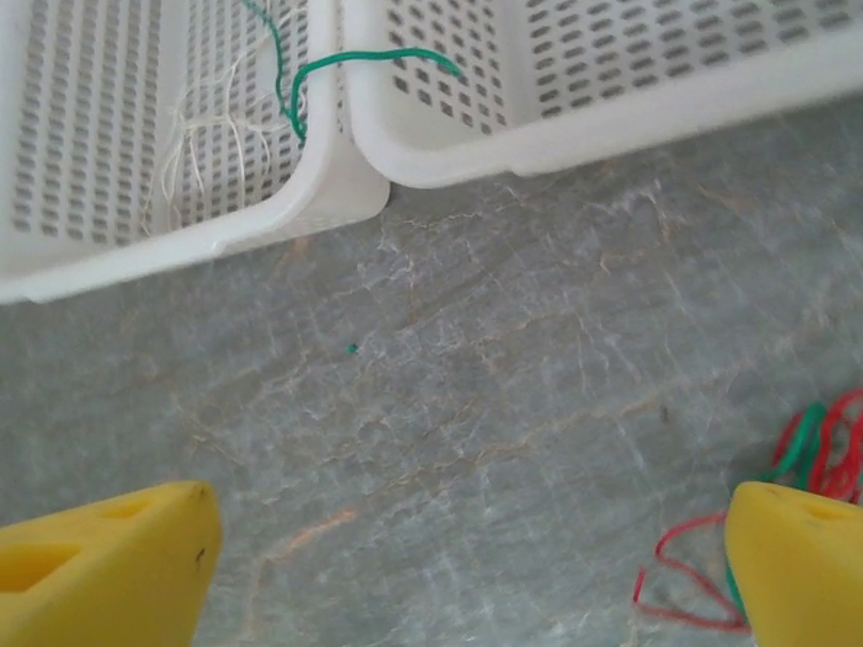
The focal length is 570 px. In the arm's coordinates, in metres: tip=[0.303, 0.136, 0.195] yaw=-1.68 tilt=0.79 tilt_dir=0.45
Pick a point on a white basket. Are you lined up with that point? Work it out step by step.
White basket: at (592, 53)
Spot straight below the gripper: (664, 444)
Error right in the image ≈ -0.022 m
Error up in the image ≈ 0.190 m
Image right, in the arm's axes = (cos(yaw), sin(yaw)) = (cos(-1.68), sin(-1.68)) = (-0.109, -0.994)
Image up, in the arm's axes = (-sin(yaw), cos(yaw)) = (0.994, -0.109)
Move = error right × image right + error up × image up = -0.022 × (-0.109, -0.994) + 0.190 × (0.994, -0.109) = (0.191, 0.001) m
New position = tip + move = (0.303, 0.136) + (0.191, 0.001) = (0.494, 0.137) m
Distance to move = √(0.191² + 0.001²) = 0.191 m
Lined up (within 0.02 m)? 0.191 ≥ 0.02, so no
